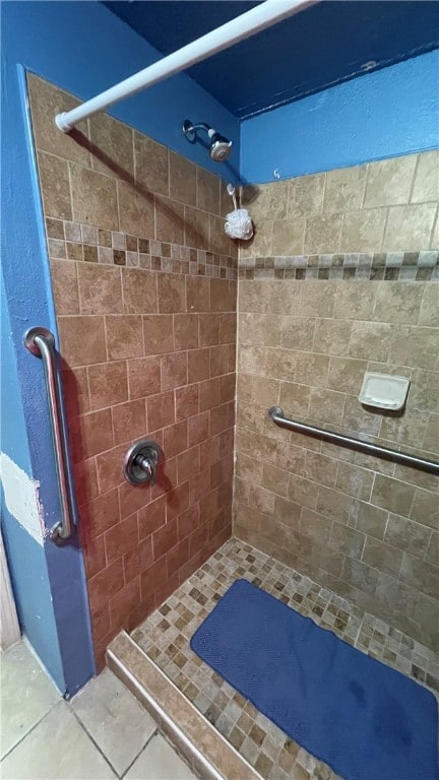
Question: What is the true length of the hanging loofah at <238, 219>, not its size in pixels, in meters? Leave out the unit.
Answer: 0.238

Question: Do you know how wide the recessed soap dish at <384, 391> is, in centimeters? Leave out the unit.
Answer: 17.0

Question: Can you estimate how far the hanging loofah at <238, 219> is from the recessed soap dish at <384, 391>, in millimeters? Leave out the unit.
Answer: 893

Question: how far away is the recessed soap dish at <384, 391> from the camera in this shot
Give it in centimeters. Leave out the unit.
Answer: 135.5

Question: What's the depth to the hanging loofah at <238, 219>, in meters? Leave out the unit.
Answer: 1.493

